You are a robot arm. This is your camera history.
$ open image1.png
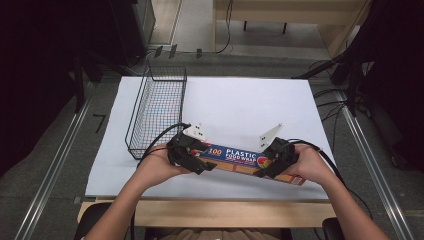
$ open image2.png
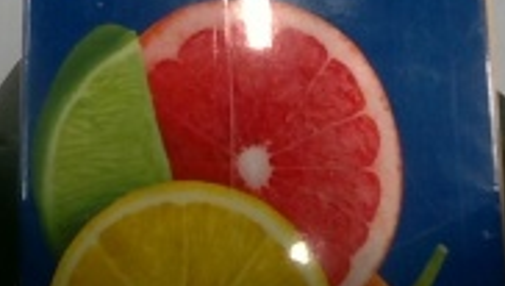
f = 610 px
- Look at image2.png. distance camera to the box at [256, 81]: 71mm.
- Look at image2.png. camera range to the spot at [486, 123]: 74mm.
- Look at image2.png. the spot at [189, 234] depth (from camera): 70mm.
